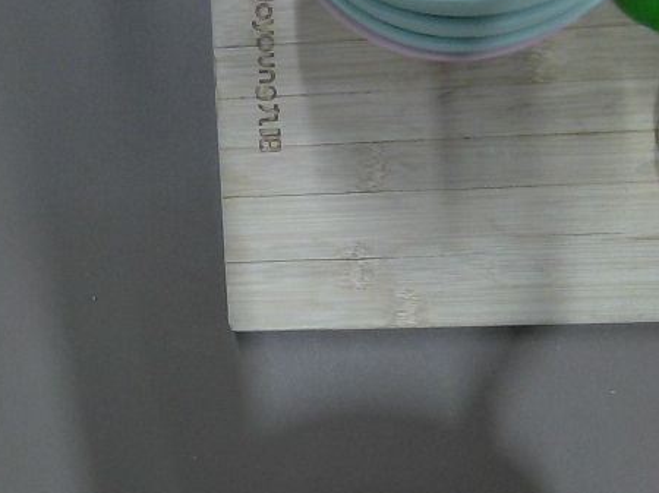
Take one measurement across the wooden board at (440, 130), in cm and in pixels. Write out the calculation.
Real span ≈ 19.3 cm
Edges: (218, 130), (653, 130)
Span in the image = 653 - 218 = 435 px
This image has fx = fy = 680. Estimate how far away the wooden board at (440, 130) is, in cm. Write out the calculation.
Depth = focal length * real span / span in the image = 680 * 19.3 / 435 = 30.2 cm
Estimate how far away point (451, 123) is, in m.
0.304
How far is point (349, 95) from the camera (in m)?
0.305
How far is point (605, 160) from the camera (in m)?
0.301
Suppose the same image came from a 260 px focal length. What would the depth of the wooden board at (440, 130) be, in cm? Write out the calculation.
Depth = focal length * real span / span in the image = 260 * 19.3 / 435 = 11.5 cm
